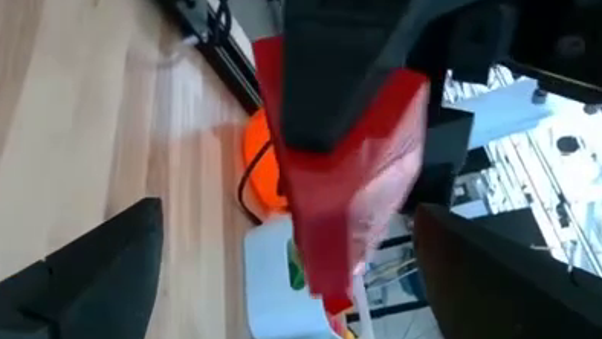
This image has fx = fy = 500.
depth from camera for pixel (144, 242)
8.8cm
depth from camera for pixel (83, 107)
34.2cm
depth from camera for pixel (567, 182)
482.5cm
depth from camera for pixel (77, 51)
35.2cm
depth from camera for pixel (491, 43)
17.3cm
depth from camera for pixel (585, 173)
480.8cm
